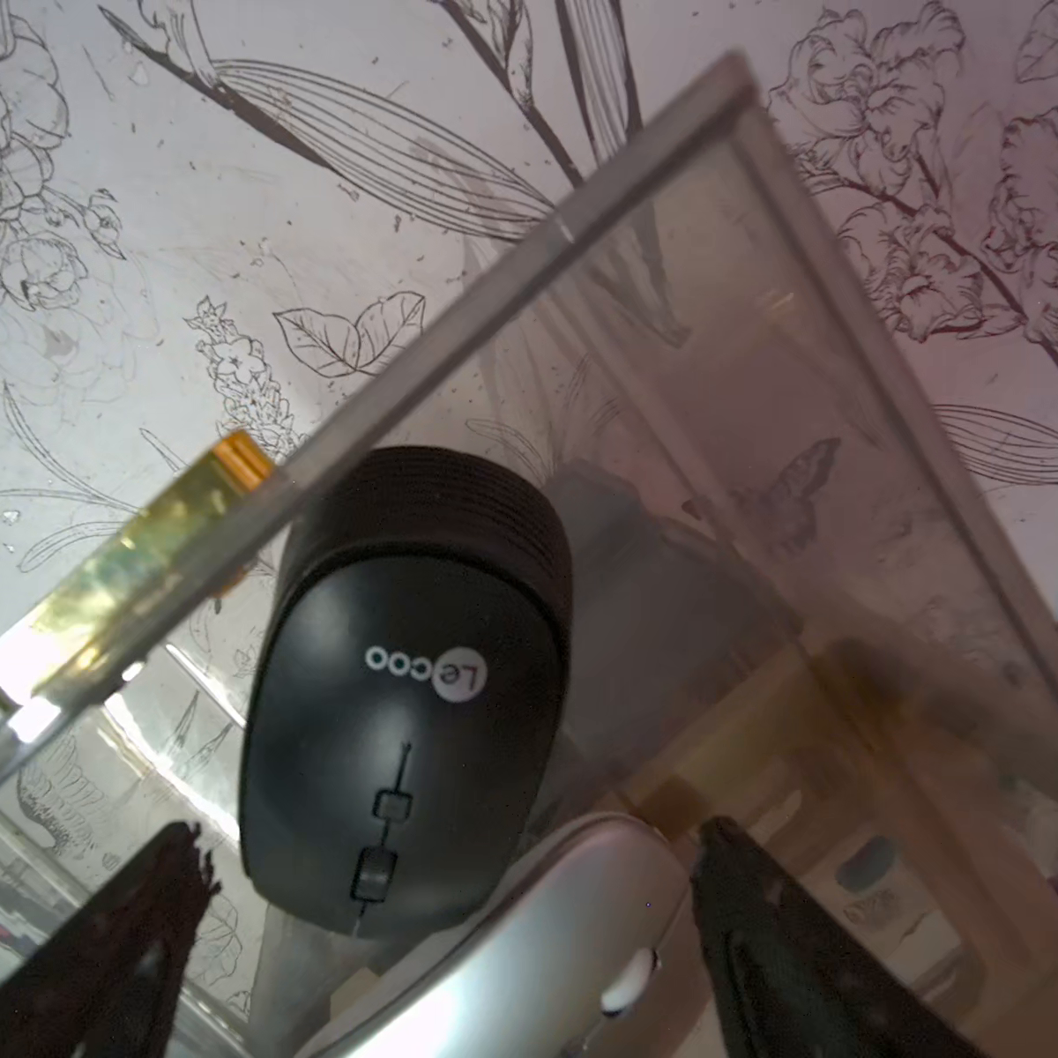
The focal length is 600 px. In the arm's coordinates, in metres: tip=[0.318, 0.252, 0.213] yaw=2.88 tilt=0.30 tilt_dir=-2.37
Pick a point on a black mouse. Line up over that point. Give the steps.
Black mouse: pixel (341, 743)
Where the gripper would land: (387, 538)
Gap right in the picture ≈ -0.018 m
Gap up in the picture ≈ 0.008 m (measured parallel to the ground, though from here the point appears below the landing spot)
Picture right, in the arm's axes = (cos(yaw), sin(yaw)) = (cos(2.88), sin(2.88)) = (-0.966, 0.259)
Picture up, in the arm's axes = (-sin(yaw), cos(yaw)) = (-0.259, -0.966)
Move = gap right × picture right + gap up × picture up = -0.018 × (-0.966, 0.259) + 0.008 × (-0.259, -0.966) = (0.015, -0.012) m
Goal = tip + move = (0.318, 0.252) + (0.015, -0.012) = (0.333, 0.240) m
Distance to move = √(0.015² + (-0.012)²) = 0.019 m
Lined up already (within 0.02 m)? 0.019 < 0.02, so yes
